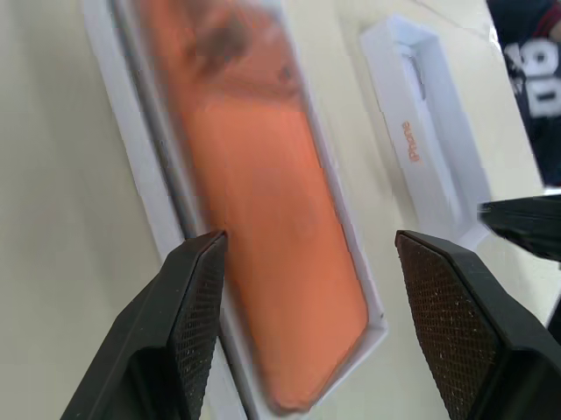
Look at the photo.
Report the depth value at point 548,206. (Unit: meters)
0.162 m

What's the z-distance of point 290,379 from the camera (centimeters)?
11.1 cm

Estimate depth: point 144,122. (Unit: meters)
0.118 m

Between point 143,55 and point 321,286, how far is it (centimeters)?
10.4 cm

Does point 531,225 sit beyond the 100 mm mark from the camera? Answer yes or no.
yes

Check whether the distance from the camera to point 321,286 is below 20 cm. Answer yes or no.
yes

